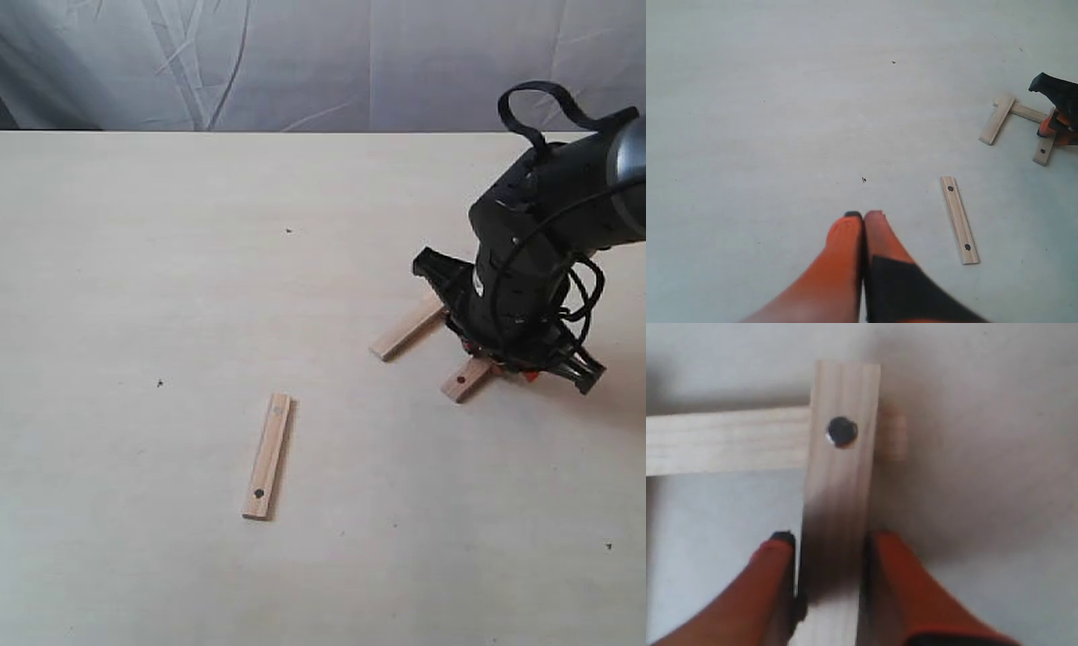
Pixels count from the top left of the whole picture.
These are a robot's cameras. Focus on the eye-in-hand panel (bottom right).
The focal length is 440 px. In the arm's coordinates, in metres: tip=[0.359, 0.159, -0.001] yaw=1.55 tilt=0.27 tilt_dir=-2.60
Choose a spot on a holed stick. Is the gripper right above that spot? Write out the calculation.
Holed stick: at (841, 473)
Going straight down, the gripper lands at: (834, 564)
Gap right in the image ≈ 0.002 m
Gap up in the image ≈ 0.026 m
Image right, in the arm's axes = (cos(yaw), sin(yaw)) = (cos(1.55), sin(1.55)) = (0.021, 1.000)
Image up, in the arm's axes = (-sin(yaw), cos(yaw)) = (-1.000, 0.021)
Move = gap right * image right + gap up * image up = 0.002 * (0.021, 1.000) + 0.026 * (-1.000, 0.021) = (-0.026, 0.003) m
Target = tip + move = (0.359, 0.159) + (-0.026, 0.003) = (0.333, 0.162) m
Length of the move = sqrt((-0.026)^2 + 0.003^2) = 0.026 m
Lined up (within 0.02 m)? 0.026 >= 0.02, so no
